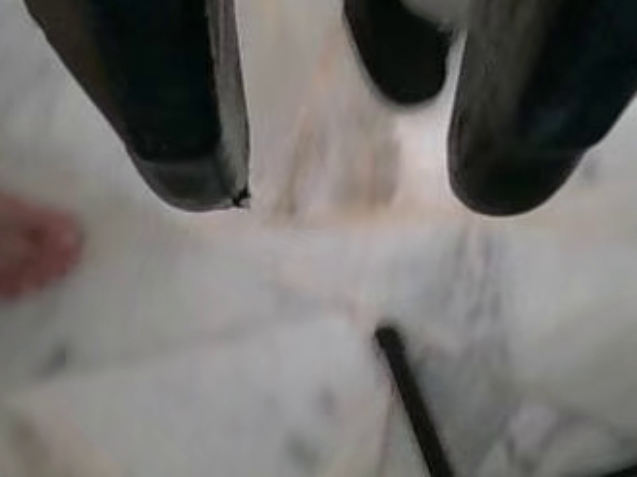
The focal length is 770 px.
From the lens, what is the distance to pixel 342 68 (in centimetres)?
63.3

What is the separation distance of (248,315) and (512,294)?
8.95 inches

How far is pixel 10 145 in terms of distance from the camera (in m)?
0.623

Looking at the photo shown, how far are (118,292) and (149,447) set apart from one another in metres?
0.138

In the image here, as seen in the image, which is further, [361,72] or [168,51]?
[361,72]

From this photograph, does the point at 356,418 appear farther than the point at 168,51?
Yes

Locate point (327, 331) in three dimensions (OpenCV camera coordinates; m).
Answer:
(0.007, 0.079, 0.652)

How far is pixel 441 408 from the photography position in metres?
0.662

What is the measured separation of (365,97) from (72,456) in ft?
1.305

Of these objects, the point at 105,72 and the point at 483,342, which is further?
the point at 483,342

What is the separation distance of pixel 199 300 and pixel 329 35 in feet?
0.797

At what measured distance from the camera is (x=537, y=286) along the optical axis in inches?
25.93

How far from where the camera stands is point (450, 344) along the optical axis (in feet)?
2.160

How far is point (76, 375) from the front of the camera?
64.8cm

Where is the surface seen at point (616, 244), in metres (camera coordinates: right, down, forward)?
(0.257, 0.005, 0.659)

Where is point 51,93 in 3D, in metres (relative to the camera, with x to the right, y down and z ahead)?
(-0.216, -0.117, 0.620)

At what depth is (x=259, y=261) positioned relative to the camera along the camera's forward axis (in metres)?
0.644

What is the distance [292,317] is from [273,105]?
0.583 ft

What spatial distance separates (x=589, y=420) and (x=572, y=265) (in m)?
0.140

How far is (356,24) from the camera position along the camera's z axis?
22.81 inches

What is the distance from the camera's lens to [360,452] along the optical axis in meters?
0.663
